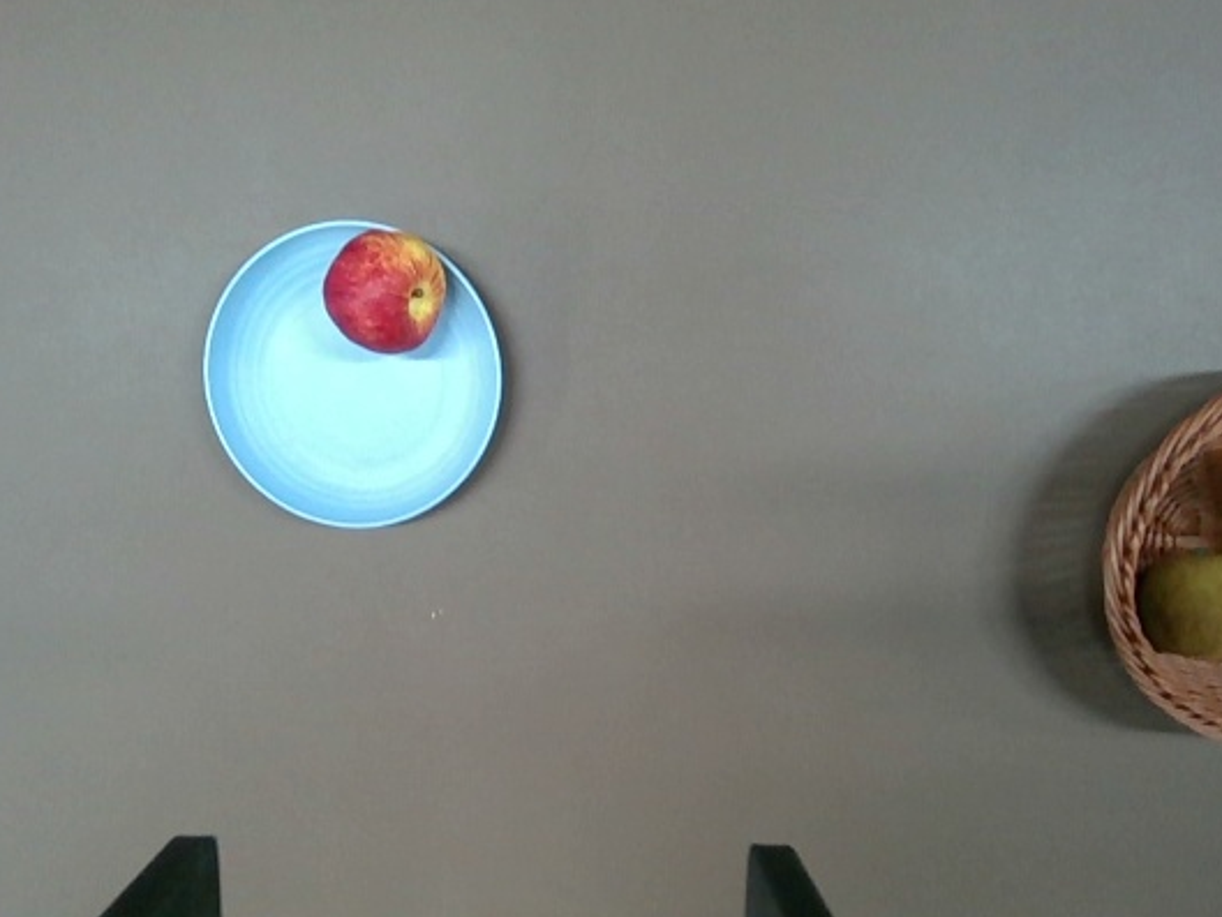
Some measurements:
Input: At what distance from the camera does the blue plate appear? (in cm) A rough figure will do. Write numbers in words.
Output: sixty-one centimetres
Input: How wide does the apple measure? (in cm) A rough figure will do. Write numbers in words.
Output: seven centimetres
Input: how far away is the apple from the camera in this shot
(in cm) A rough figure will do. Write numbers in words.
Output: fifty-three centimetres
